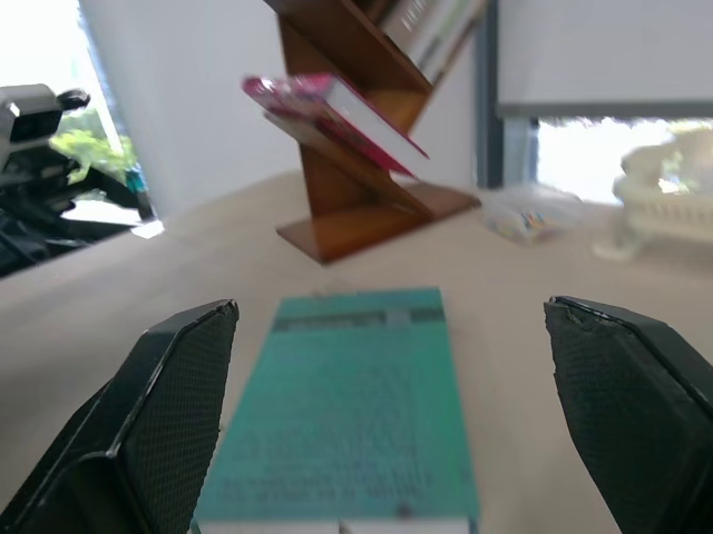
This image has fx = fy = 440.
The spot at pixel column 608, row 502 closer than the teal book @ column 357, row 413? Yes.
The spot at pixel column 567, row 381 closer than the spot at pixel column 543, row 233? Yes.
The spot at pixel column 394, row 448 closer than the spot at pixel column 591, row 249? Yes.
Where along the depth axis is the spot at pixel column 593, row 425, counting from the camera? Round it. 0.08m.
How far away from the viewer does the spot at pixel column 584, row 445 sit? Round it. 0.08m.
